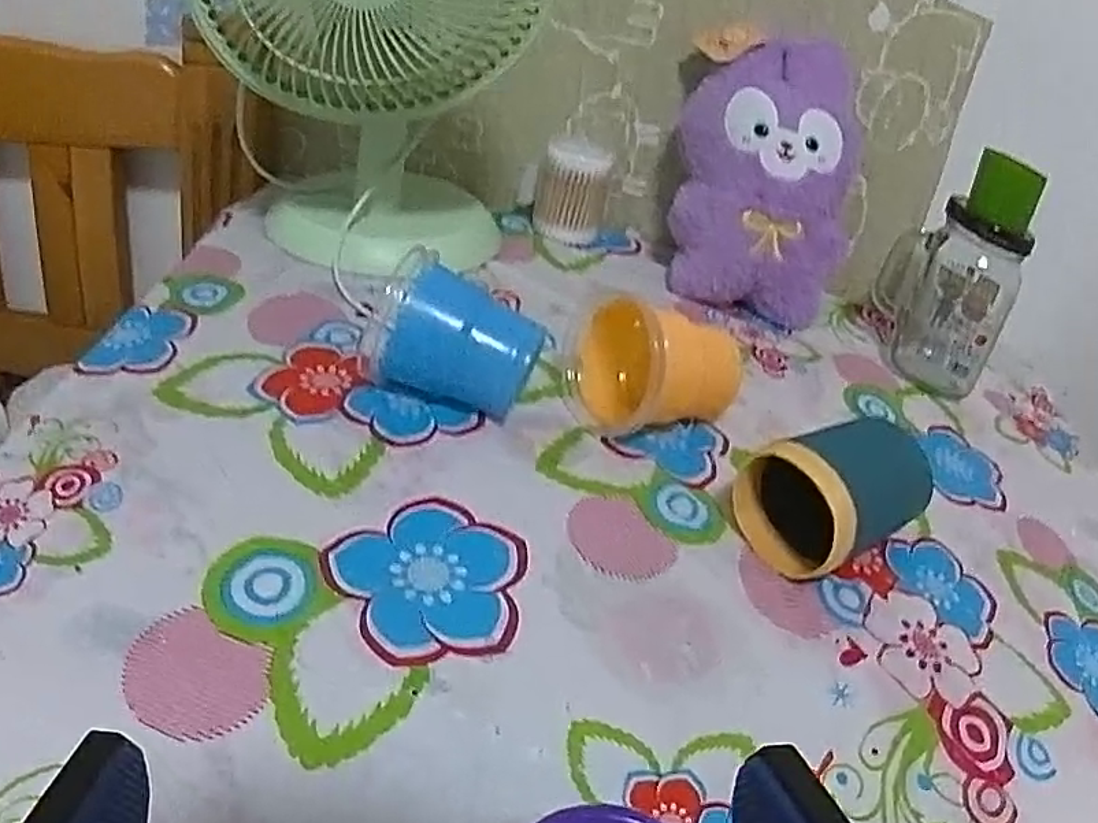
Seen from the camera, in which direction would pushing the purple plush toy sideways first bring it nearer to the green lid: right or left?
right
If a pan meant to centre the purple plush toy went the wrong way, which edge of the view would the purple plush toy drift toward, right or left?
right
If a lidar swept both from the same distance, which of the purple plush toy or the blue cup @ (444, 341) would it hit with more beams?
the purple plush toy
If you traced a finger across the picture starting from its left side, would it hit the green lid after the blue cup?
yes
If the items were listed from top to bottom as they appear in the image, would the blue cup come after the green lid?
yes
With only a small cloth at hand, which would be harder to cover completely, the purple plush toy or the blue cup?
the purple plush toy
